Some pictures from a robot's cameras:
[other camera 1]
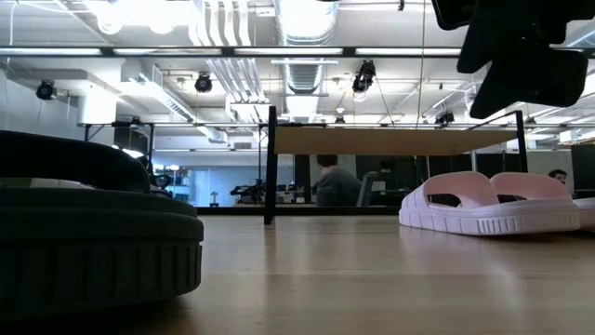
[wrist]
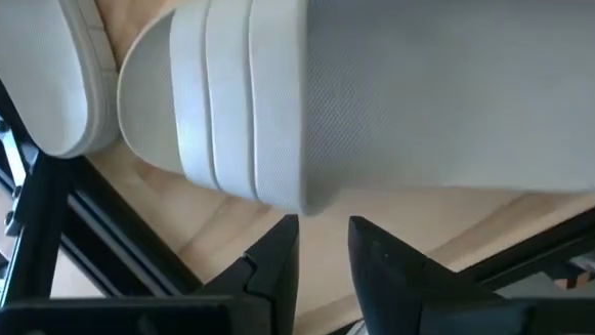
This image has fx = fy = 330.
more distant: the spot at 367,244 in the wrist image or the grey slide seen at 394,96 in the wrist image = grey slide seen at 394,96 in the wrist image
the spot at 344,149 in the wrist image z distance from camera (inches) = 6.3
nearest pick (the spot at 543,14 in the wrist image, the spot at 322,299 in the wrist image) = spot at 543,14 in the wrist image
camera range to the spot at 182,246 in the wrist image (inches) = 10.5
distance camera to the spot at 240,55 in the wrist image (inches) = 5.2
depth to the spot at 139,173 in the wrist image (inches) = 9.9
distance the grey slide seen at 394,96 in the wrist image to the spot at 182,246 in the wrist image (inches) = 8.0
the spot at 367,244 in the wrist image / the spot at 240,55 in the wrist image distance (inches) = 3.5
